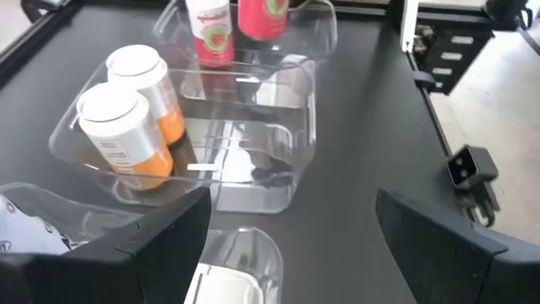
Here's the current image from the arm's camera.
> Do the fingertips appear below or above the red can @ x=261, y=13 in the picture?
Below.
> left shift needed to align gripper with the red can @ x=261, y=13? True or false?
True.
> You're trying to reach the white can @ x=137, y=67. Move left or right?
Left.
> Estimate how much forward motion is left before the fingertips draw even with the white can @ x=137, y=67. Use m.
0.223 meters.
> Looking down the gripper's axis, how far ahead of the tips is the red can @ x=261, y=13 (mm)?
287 millimeters.
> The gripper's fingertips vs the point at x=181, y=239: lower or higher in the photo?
Higher.
